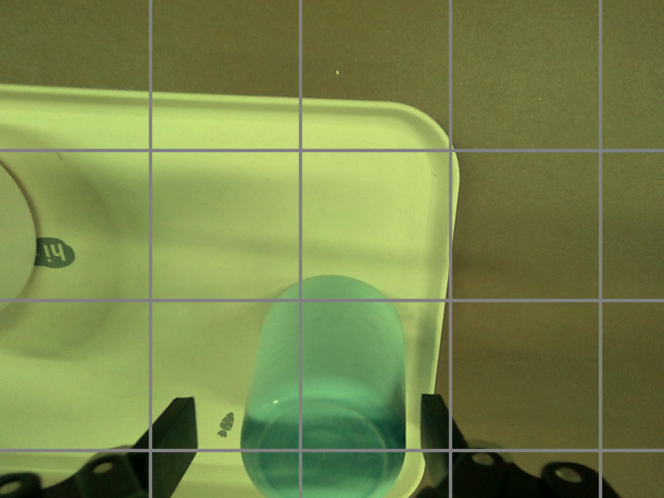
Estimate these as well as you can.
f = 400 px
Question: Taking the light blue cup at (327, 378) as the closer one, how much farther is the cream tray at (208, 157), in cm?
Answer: The cream tray at (208, 157) sits 6.1 cm further back.

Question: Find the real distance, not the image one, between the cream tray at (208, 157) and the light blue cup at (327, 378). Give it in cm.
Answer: Looks like 11.9 cm.

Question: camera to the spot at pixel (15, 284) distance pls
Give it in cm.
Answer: It's about 18.4 cm away.

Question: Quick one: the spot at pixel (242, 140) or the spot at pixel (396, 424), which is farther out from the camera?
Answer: the spot at pixel (242, 140)

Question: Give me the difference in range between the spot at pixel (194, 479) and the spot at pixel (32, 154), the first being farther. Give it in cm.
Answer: About 4.4 cm further away.

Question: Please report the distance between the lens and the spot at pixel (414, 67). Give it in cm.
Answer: It's about 17.9 cm away.

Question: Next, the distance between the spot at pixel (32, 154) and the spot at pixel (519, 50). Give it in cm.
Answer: My estimate is 22.9 cm.

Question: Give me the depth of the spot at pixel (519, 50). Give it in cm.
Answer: It's 17.6 cm away.

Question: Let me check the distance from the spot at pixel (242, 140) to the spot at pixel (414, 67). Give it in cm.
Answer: approx 8.5 cm

